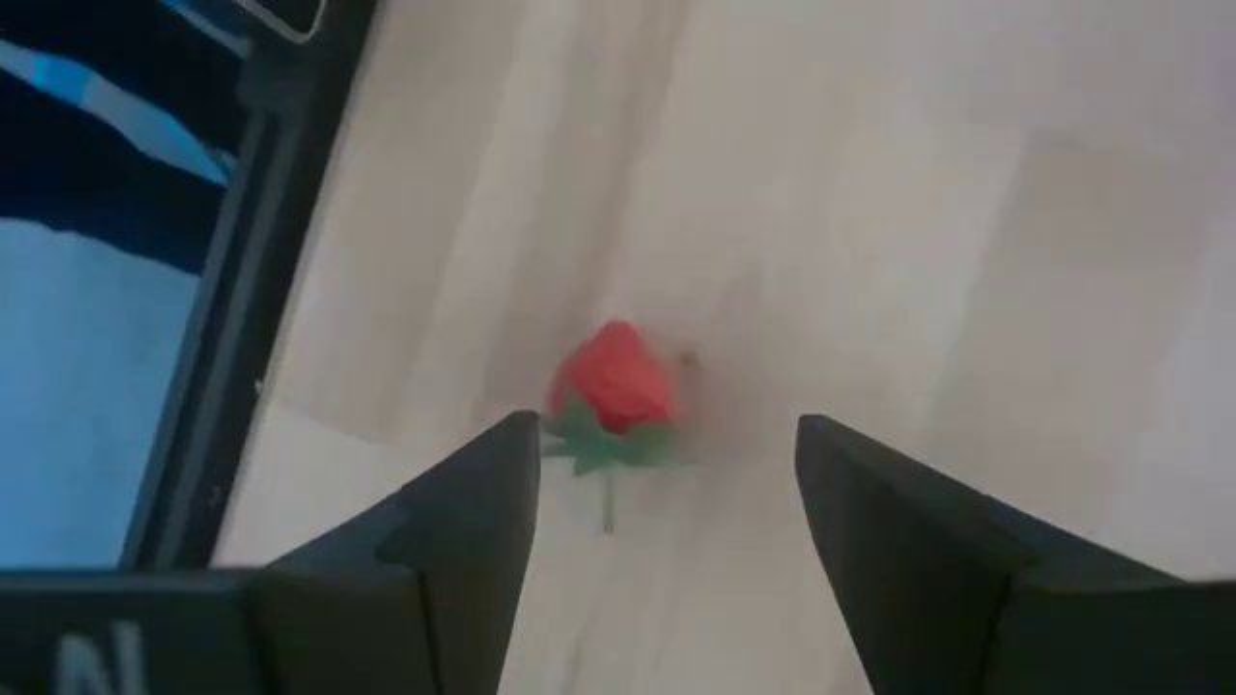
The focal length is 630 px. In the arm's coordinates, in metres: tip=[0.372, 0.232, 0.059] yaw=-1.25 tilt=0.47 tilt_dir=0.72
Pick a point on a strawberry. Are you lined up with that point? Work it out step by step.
Strawberry: at (615, 379)
Going straight down, the gripper lands at: (701, 425)
Error right in the image: about -0.022 m
Error up in the image: about 0.013 m
Image right, in the arm's axes = (cos(yaw), sin(yaw)) = (cos(-1.25), sin(-1.25)) = (0.315, -0.949)
Image up, in the arm's axes = (-sin(yaw), cos(yaw)) = (0.949, 0.315)
Move = error right * image right + error up * image up = -0.022 * (0.315, -0.949) + 0.013 * (0.949, 0.315) = (0.005, 0.025) m
New position = tip + move = (0.372, 0.232) + (0.005, 0.025) = (0.377, 0.257) m
Distance to move = sqrt(0.005^2 + 0.025^2) = 0.025 m
Lined up (within 0.02 m)? 0.025 >= 0.02, so no
